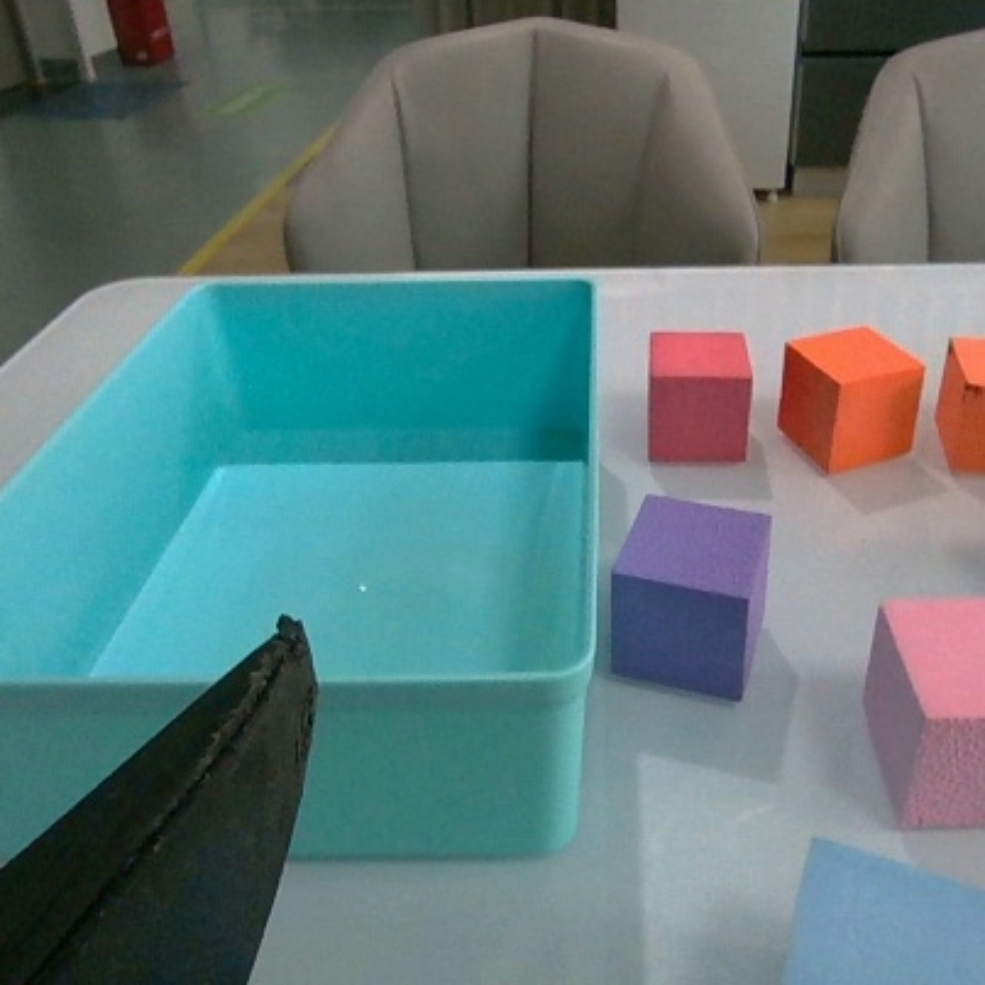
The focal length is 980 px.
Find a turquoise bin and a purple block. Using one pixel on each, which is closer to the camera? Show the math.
Turquoise bin: at (355, 458), depth ≈ 58.6 cm
Purple block: at (690, 570), depth ≈ 40.3 cm
Depths: 40.3 < 58.6
Closer: purple block
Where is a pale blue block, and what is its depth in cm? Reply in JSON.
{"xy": [881, 922], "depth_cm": 27.1}
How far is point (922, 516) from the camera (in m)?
0.538
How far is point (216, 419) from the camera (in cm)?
57.2
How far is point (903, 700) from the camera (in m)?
0.357
